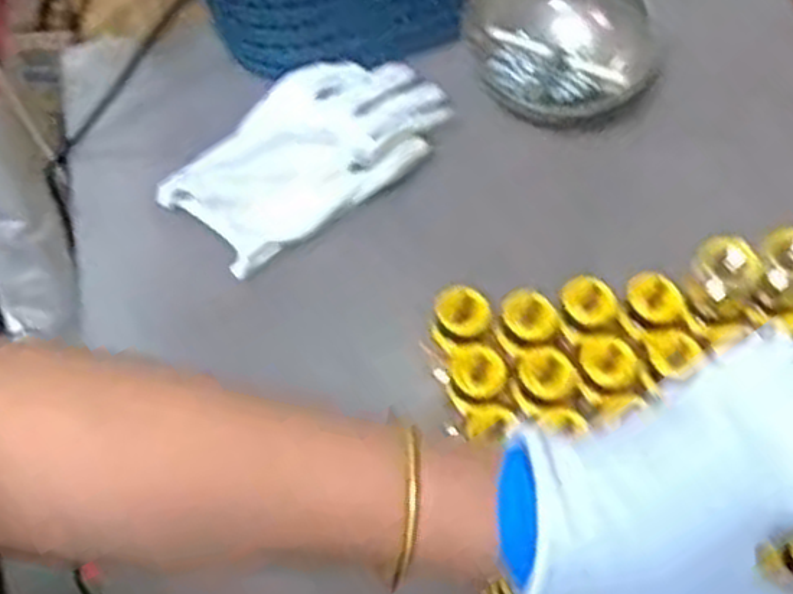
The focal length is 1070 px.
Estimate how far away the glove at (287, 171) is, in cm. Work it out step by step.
Edge pixels: (230, 271), (441, 89)
Actual size: about 16.3 cm
Size in the image = sqrt((441 - 230)^2 + (271 - 89)^2) = 279 px
Depth = focal length * actual size / size in the image = 1070 * 16.3 / 279 = 62.5 cm
